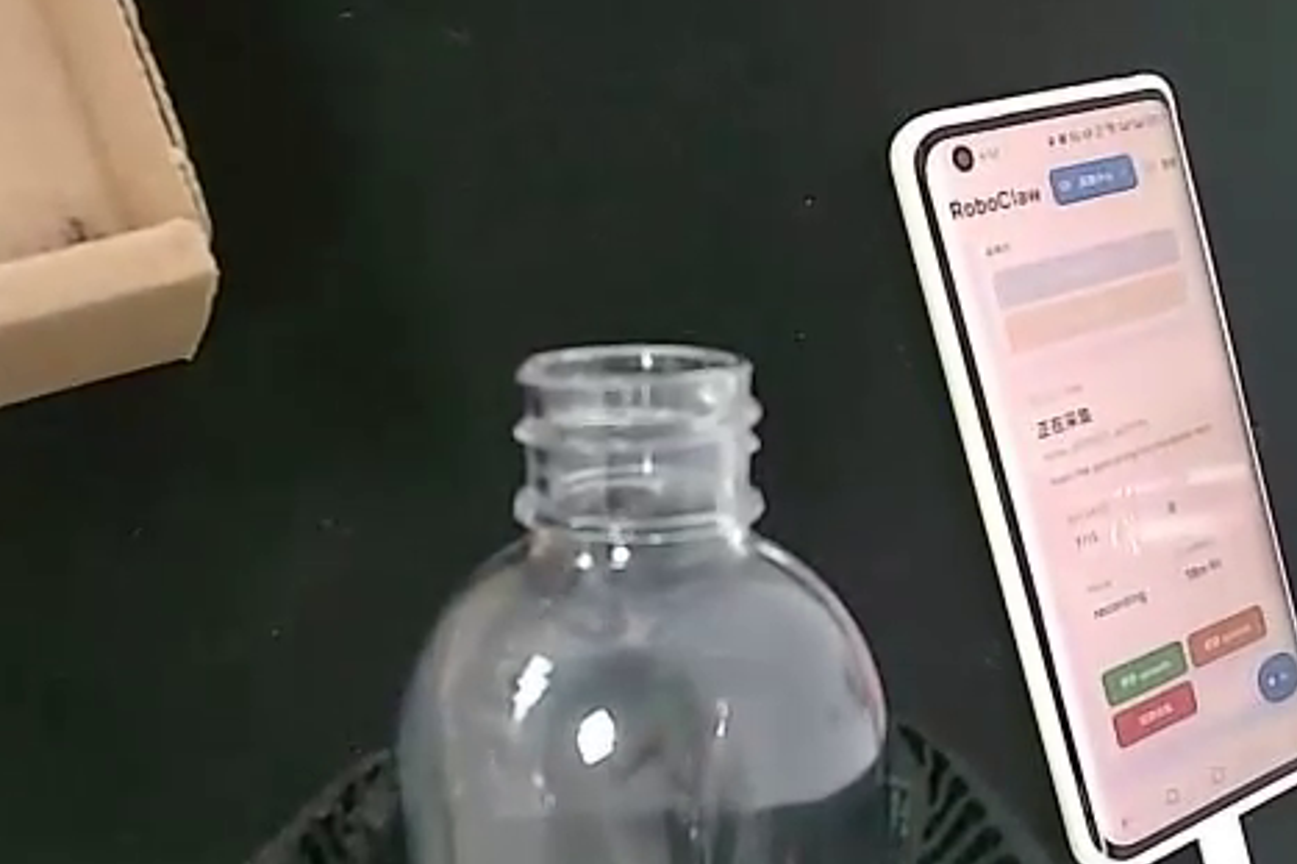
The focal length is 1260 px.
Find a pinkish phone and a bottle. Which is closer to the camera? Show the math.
Pinkish phone: at (1051, 209), depth ≈ 26.4 cm
Bottle: at (642, 779), depth ≈ 10.8 cm
Comparison: 10.8 < 26.4
Answer: bottle
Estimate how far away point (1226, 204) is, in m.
0.288
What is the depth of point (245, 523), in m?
0.205
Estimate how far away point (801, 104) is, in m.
0.247
